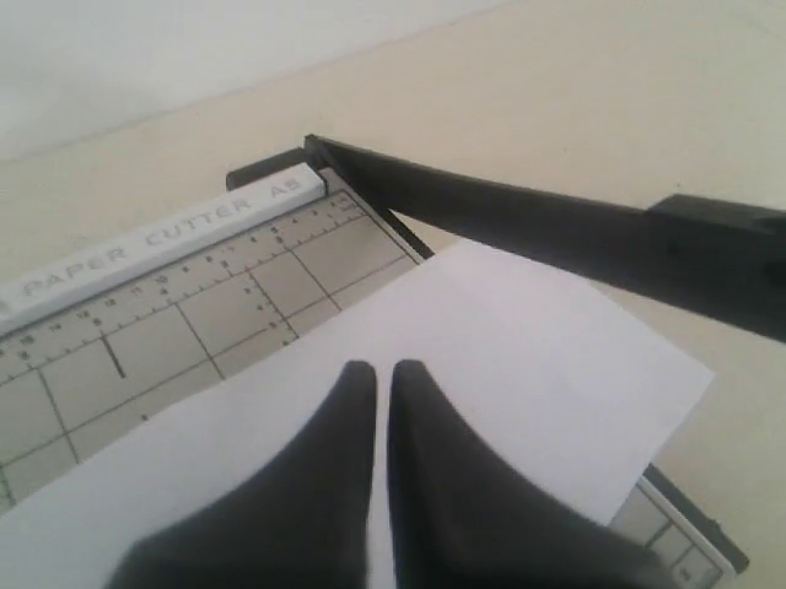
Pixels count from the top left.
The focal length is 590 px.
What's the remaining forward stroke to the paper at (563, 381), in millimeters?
About 79 mm
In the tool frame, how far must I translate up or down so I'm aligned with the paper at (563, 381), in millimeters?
Down: 42 mm
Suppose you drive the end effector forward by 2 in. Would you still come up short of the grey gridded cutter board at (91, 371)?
Yes
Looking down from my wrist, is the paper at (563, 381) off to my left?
No
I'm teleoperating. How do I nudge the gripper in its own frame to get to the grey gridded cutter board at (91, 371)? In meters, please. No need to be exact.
Left: 0.10 m; down: 0.04 m; forward: 0.08 m
